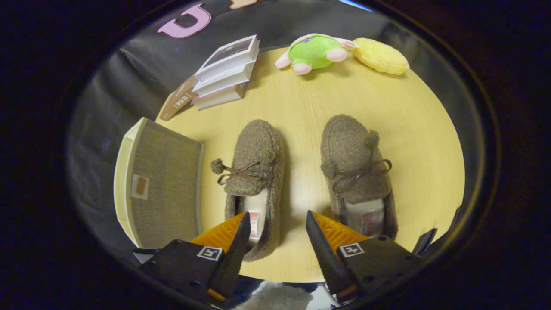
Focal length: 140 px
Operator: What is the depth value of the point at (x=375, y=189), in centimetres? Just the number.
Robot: 12.0
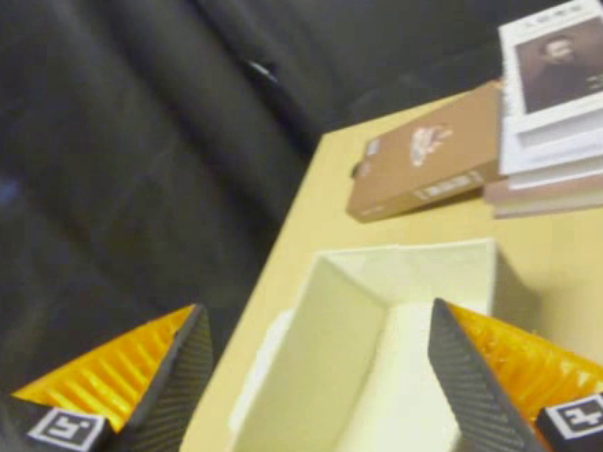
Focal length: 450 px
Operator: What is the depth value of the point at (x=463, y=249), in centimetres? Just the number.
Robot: 36.5
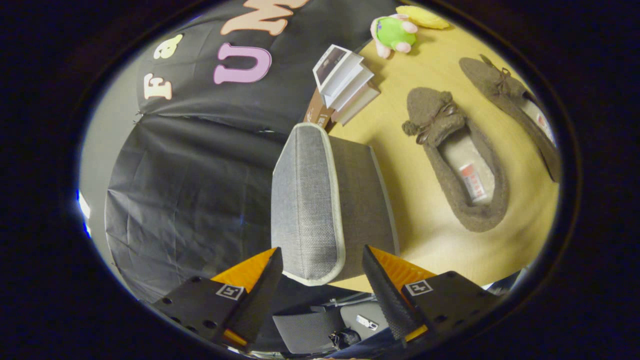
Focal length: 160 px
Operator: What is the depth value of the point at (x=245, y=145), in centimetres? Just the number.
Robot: 92.5
